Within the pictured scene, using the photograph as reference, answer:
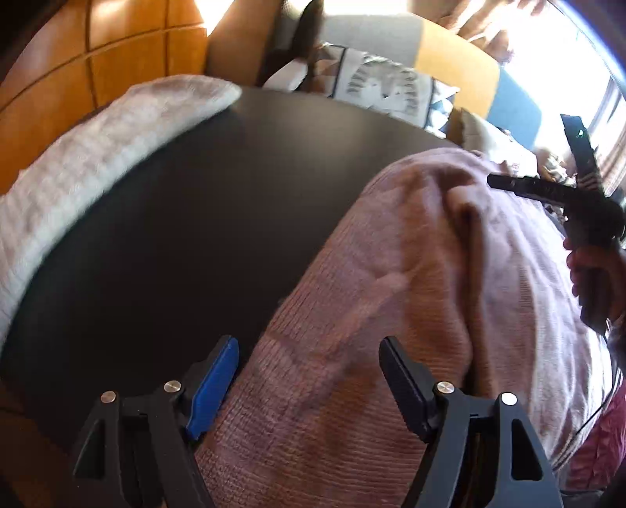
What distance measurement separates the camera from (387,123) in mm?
336

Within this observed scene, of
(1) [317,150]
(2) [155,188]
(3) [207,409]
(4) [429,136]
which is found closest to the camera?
(3) [207,409]

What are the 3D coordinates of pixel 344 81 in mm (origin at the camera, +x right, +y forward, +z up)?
(113, 569, 599)

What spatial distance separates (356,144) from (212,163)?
17.5 centimetres

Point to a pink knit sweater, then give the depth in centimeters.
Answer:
(411, 274), 15.3 centimeters

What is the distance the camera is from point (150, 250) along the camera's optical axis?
14.8 centimetres

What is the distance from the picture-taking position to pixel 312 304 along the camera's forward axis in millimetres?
130

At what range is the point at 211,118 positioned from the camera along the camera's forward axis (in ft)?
0.853

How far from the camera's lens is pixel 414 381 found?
0.250 ft

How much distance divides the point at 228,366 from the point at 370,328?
0.077 m

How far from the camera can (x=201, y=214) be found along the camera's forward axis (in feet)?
0.565

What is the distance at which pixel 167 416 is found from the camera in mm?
55

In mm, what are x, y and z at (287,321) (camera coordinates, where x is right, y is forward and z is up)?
(-11, 125, -26)

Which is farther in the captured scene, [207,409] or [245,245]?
[245,245]

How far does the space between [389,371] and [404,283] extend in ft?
0.231

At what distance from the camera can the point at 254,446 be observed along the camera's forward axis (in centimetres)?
9.3

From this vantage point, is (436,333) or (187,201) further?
(187,201)

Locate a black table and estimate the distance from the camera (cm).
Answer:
(196, 215), 17.1 cm

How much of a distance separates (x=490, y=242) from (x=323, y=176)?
167mm

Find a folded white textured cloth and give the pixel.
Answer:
[78, 156]
